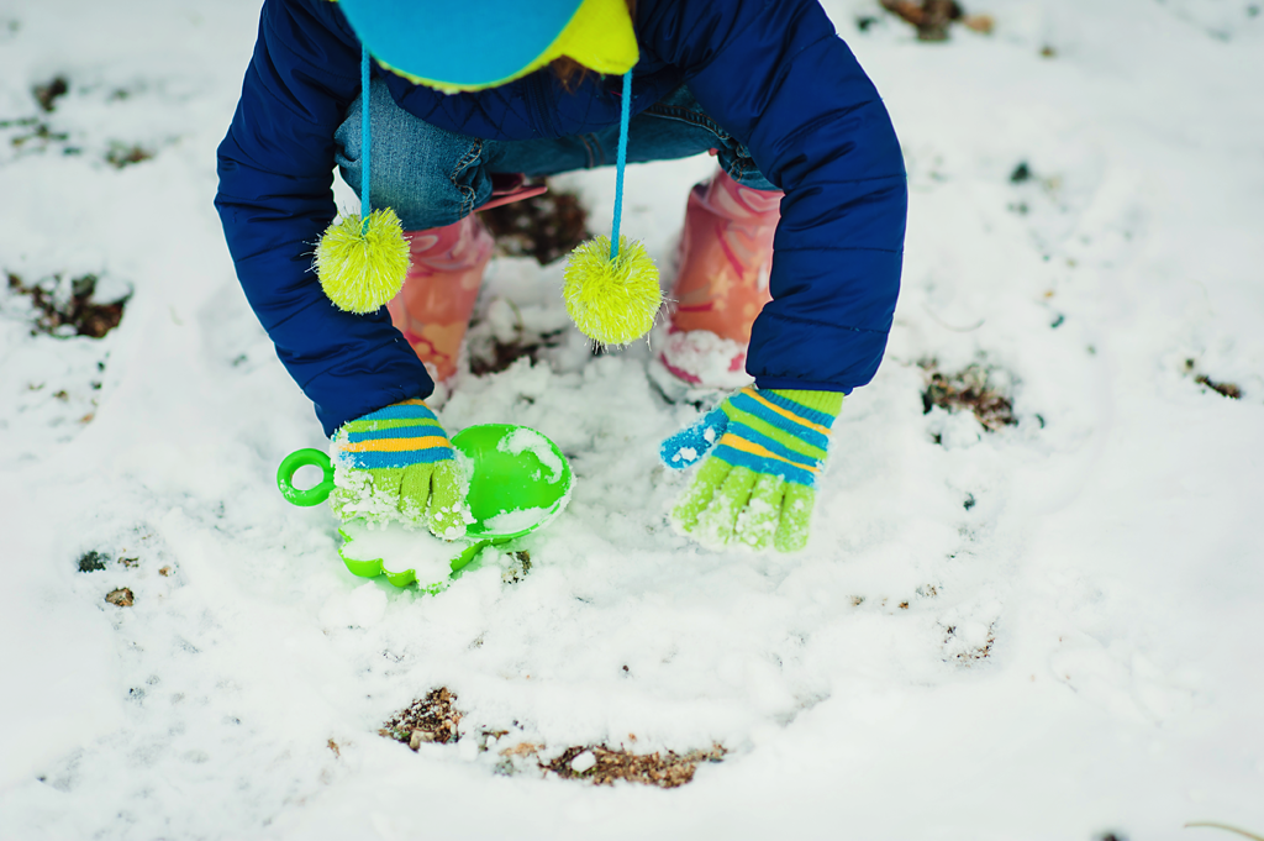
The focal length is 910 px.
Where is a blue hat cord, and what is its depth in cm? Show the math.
Location: (614, 268)
Opposite edges: (609, 345), (628, 71)
Span in the image = sqrt((628 - 609)^2 + (345 - 71)^2) = 275 px
True span: about 17.5 cm
Depth = focal length * true span / span in the image = 910 * 17.5 / 275 = 57.9 cm
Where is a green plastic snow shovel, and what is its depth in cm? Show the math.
Location: (491, 500)
Opposite edges: (340, 532), (573, 477)
Span in the image = sqrt((573 - 340)^2 + (532 - 477)^2) = 239 px
True span: about 16.3 cm
Depth = focal length * true span / span in the image = 910 * 16.3 / 239 = 62.1 cm
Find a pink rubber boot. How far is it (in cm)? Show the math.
Location: (721, 280)
Opposite edges: (700, 384), (738, 185)
Span in the image = sqrt((738 - 700)^2 + (384 - 185)^2) = 203 px
True span: about 17.5 cm
Depth = focal length * true span / span in the image = 910 * 17.5 / 203 = 78.4 cm
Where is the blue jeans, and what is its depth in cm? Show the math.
Location: (470, 164)
Opposite edges: (337, 164), (743, 146)
Span in the image = sqrt((743 - 337)^2 + (164 - 146)^2) = 406 px
True span: about 30.0 cm
Depth = focal length * true span / span in the image = 910 * 30.0 / 406 = 67.2 cm
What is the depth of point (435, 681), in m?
0.582
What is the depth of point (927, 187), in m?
0.896
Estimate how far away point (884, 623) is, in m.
0.598
